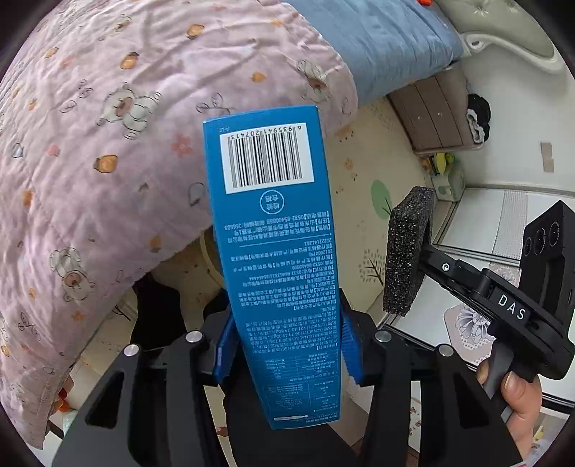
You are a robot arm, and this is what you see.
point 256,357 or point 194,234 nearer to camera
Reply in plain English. The nearer one is point 256,357.
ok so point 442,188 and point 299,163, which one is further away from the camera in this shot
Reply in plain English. That's point 442,188.
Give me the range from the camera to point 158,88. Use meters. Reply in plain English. Somewhere near 0.131 m.
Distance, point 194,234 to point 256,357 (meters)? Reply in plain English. approx 0.154 m
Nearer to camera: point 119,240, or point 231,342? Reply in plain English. Point 231,342 sits closer.
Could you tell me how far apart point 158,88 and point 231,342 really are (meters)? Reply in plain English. Estimated: 0.200 m.
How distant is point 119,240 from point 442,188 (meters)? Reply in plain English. The distance is about 1.579 m.
